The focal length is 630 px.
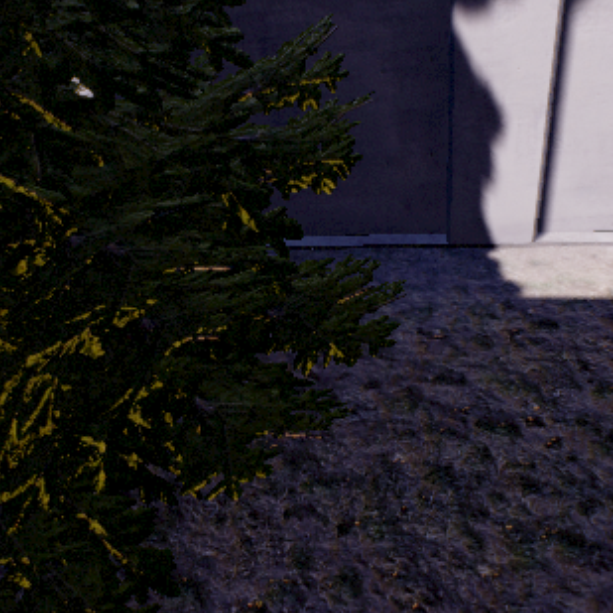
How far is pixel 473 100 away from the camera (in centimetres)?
652

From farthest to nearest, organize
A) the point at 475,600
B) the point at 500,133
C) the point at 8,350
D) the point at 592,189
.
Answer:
1. the point at 592,189
2. the point at 500,133
3. the point at 475,600
4. the point at 8,350

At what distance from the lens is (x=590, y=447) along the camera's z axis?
519 cm

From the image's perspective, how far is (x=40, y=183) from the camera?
11.1 ft

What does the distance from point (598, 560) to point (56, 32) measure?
494 cm

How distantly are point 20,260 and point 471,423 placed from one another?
388 centimetres

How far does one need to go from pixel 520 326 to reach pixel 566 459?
1636mm

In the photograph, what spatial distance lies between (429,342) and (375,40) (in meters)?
3.11

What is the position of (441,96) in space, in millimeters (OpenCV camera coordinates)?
(1404, -2215, 6759)

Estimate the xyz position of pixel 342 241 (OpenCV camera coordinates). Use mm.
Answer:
(428, -818, 7948)

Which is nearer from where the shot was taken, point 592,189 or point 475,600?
point 475,600

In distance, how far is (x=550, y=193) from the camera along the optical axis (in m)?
7.24

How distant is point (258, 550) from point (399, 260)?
394 cm

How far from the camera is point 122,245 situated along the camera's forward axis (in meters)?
3.32

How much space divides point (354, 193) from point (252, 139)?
12.1 feet

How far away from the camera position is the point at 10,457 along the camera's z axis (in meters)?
4.19

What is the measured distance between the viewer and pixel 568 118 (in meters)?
6.70

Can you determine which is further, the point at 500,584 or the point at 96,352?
the point at 500,584

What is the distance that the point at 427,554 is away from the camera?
4.61 meters

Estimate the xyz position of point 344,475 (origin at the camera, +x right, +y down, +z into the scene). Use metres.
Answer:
(0.30, 1.38, 5.23)

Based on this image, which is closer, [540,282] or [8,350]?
[8,350]

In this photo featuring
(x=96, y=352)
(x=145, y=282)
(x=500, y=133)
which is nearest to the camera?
(x=145, y=282)

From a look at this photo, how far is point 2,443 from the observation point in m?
3.58
